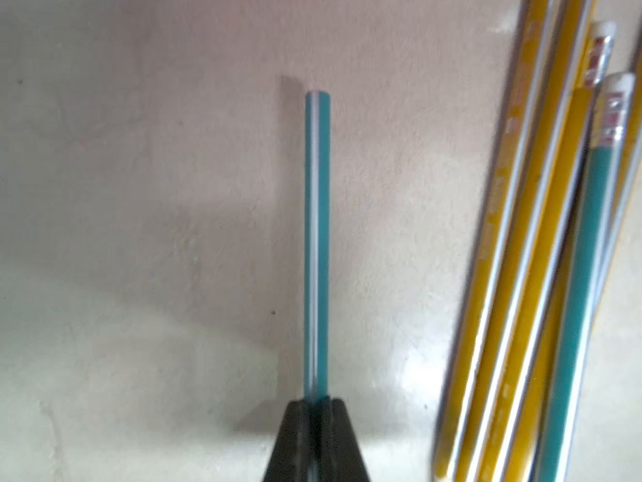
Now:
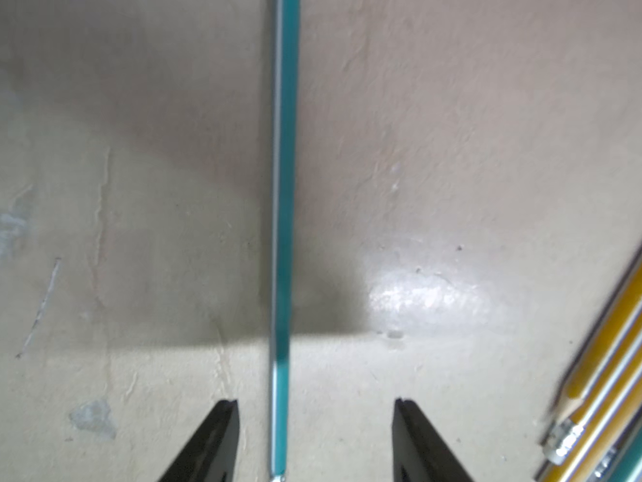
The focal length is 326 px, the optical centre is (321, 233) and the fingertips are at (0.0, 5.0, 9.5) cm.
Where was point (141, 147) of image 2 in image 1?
out of view
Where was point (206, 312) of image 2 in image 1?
[38, 400]
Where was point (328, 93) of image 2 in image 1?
[121, 186]
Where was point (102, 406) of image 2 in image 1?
out of view
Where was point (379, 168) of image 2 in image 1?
[178, 244]
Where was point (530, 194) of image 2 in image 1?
[330, 250]
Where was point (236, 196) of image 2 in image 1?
[55, 285]
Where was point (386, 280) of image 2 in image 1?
[206, 352]
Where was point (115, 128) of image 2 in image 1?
out of view
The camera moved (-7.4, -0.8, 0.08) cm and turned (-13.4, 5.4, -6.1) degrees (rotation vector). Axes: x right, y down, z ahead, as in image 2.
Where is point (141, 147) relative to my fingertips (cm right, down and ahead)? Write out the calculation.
In image 1: out of view, so can't triangulate
Estimated depth ≈ 9.5 cm
Right of the camera ≈ -5.2 cm
Down from the camera ≈ -2.3 cm
Offset = (right, down, depth) - fingertips = (-5.2, -2.3, 9.5) - (0.0, 5.0, 9.5) = (-5.2, -7.3, 0.0) cm
Between the fingers? no
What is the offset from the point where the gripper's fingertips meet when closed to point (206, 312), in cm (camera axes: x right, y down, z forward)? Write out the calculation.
In image 1: (38, 400)
Lens distortion: small
Corrected for the turn = (38, 400) rotated by (13.4, -5.4, 6.1) degrees = (-7, 291)
Disparity in x = -7 - 206 = -213 px
Pixels from centre = -7 - 321 = -328 px
Depth = (focal length · move right - pixels from centre · move ahead) / disparity = (326 · (-7.4) - (-328) · 0.08) / (-213) = (-2412.4 - (-26.24)) / (-213) = -2386.16 / (-213) = 11.2 cm
Right of the camera = (x - centre x) · depth / focal length = (206 - 321) · 11.2 / 326 = -4.0 cm
Down from the camera = (y - centre y) · depth / focal length = (312 - 233) · 11.2 / 326 = 2.7 cm
Offset = (right, down, depth) - fingertips = (-4.0, 2.7, 11.2) - (0.0, 5.0, 9.5) = (-4.0, -2.3, 1.7) cm
Between the fingers? no
